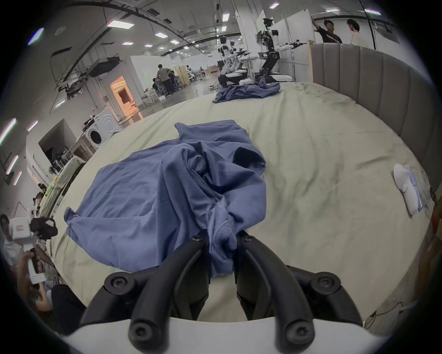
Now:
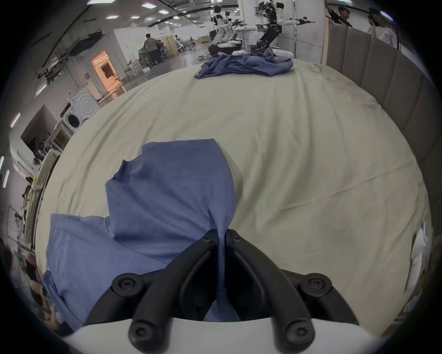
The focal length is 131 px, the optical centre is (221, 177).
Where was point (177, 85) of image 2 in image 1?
[199, 108]
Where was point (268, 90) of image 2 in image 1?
[259, 107]
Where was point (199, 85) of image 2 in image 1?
[215, 107]
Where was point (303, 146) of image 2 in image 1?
[275, 128]
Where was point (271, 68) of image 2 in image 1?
[263, 92]
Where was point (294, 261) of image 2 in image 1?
[269, 168]
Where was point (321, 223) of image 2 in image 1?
[285, 154]
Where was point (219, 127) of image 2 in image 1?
hidden
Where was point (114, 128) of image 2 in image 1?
[154, 133]
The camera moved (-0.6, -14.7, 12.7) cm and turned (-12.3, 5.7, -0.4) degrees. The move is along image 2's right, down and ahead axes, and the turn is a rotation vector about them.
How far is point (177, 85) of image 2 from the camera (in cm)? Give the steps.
In image 1: (199, 108)
Lens distortion: too large to triangulate
Depth by eye ≈ 37.0 cm
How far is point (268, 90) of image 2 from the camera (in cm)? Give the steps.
In image 1: (259, 107)
Lens distortion: too large to triangulate
Depth by eye ≈ 25.8 cm
